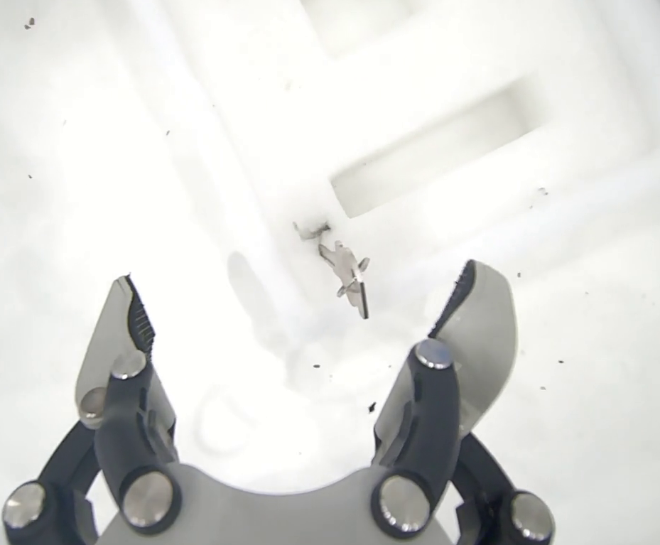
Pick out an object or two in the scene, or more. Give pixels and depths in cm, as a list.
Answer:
- white foam tray (577, 35): 15.6 cm
- key (349, 268): 17.4 cm

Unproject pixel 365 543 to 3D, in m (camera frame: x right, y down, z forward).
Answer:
(0.006, 0.045, 0.056)

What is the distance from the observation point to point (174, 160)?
0.667 feet

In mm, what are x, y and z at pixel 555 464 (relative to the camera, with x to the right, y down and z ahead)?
(137, 117, 215)

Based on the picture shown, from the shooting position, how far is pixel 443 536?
0.058 m

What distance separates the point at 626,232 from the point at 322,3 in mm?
199

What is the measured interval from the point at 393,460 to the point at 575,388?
0.189m

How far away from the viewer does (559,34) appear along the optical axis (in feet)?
0.513

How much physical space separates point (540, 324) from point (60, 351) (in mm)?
326

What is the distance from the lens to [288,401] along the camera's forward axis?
8.73 inches

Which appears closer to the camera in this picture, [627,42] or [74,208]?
[627,42]

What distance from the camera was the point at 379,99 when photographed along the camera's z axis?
16.5 centimetres

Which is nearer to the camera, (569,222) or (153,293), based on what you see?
(569,222)

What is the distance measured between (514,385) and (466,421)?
0.487 ft

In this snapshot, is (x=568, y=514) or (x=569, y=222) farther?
(x=568, y=514)

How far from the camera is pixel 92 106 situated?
0.201 meters

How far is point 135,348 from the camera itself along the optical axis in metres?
0.090

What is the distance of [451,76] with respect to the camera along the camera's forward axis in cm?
16.2
